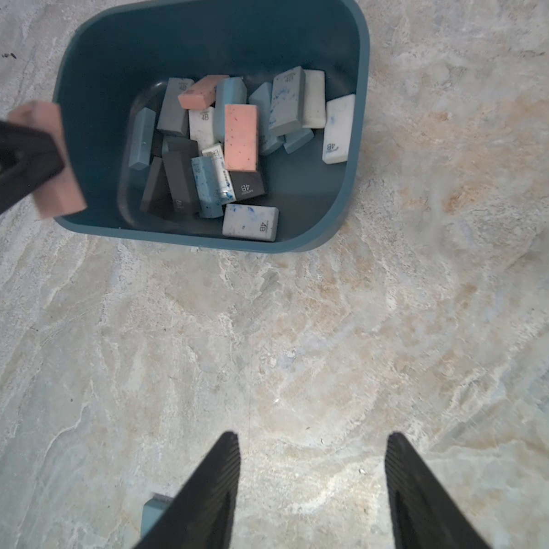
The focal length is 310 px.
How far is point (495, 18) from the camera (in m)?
0.228
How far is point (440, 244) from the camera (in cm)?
22.2
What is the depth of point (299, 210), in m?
0.248
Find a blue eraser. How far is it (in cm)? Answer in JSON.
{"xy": [143, 122], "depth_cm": 25.9}
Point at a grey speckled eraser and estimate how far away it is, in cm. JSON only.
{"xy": [287, 96], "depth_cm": 22.6}
